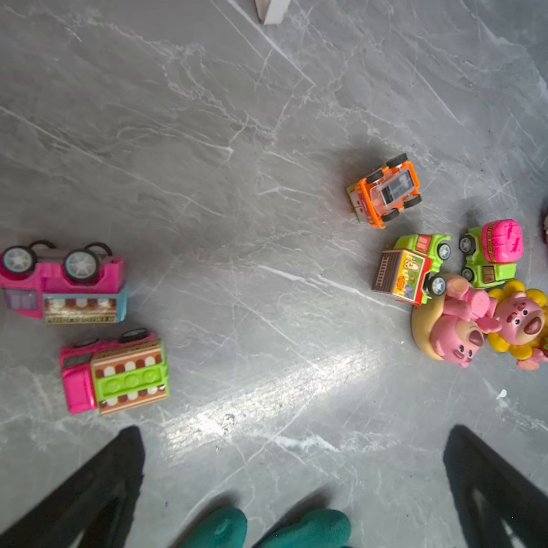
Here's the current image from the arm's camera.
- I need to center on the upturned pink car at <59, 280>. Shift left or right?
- Left.
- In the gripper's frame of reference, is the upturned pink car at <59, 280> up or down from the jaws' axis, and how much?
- Up: 2.3 centimeters.
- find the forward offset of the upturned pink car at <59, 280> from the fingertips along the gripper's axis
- 5.8 centimeters.
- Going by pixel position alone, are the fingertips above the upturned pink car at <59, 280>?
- No.
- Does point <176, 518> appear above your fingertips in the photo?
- No.
